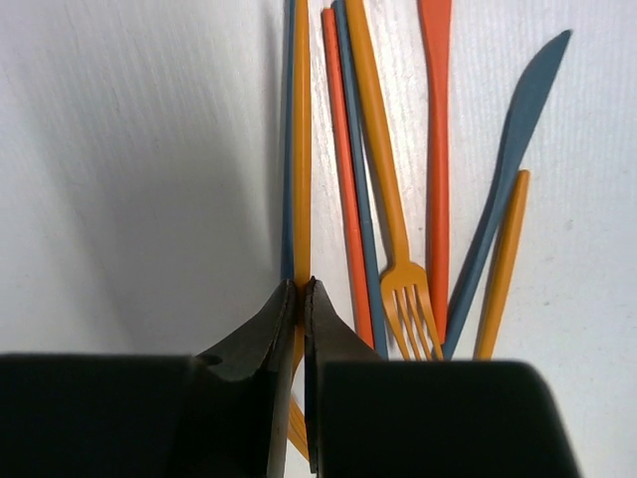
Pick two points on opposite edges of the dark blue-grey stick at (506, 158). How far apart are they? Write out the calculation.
Physical span ≈ 12.9 cm
Edge pixels: (448, 319), (550, 41)
Span in the image = √((550 − 448)² + (319 − 41)²) = 296 px
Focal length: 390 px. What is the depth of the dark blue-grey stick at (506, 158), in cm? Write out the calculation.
Distance from the camera = focal length × physical span / span in the image = 390 × 12.9 / 296 = 17.0 cm
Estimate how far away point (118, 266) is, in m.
0.163
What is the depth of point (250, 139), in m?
0.155
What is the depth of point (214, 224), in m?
0.163
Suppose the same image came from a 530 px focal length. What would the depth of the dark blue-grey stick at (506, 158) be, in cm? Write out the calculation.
Distance from the camera = focal length × physical span / span in the image = 530 × 12.9 / 296 = 23.1 cm
